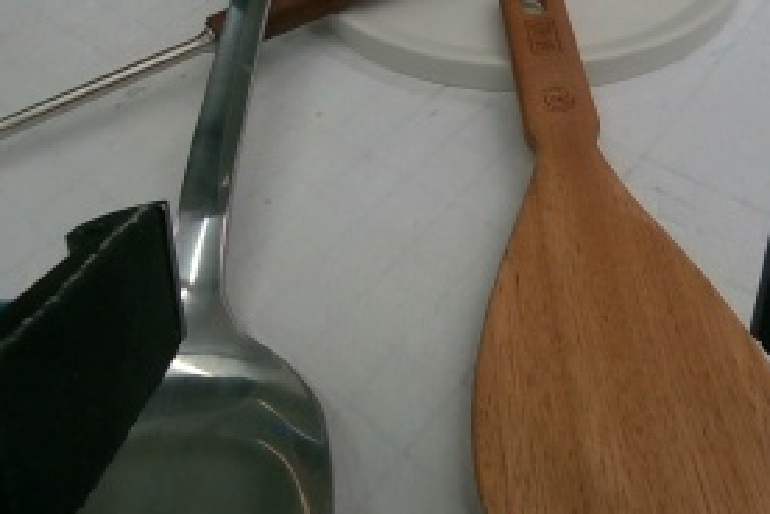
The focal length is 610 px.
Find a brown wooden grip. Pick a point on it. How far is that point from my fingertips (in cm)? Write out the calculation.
Where the fingertips would meet: pixel (450, 232), depth ~ 11.2 cm
Brown wooden grip: pixel (559, 115), depth ~ 19.9 cm
Forward = object depth - fingertip depth = 19.9 - 11.2 = 8.7 cm
Right of the fingertips ~ 4.3 cm
Down from the fingertips ~ -3.3 cm
Total distance = sqrt(forward**2 + right**2 + down**2) = sqrt(8.7**2 + 4.3**2 + (-3.3)**2) = 10.3 cm
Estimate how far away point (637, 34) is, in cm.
23.6
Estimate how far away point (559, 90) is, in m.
0.205
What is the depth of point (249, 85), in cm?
20.9
